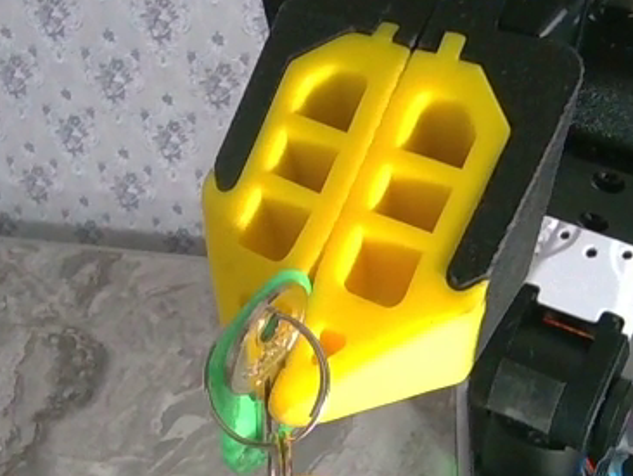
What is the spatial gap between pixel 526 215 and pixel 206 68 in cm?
62.6

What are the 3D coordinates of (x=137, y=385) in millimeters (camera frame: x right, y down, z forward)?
(-146, 120, 542)

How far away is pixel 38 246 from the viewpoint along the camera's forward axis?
72.4 centimetres

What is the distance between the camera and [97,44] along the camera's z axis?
696 mm

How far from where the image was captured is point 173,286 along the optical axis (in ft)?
2.18

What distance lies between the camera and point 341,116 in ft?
0.39

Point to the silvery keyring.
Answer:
(265, 364)

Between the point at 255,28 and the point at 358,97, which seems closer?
the point at 358,97

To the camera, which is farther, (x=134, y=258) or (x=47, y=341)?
(x=134, y=258)

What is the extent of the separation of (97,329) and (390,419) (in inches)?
10.76

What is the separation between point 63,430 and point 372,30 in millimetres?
466

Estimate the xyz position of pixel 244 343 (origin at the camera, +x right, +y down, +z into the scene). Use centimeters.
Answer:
(-1.1, 1.6, 10.0)

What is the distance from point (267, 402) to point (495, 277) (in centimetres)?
4.0

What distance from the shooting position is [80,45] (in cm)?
70.0

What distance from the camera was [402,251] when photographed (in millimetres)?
105

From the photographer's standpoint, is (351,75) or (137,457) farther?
(137,457)

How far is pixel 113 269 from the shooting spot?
689mm

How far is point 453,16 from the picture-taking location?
11.0 centimetres
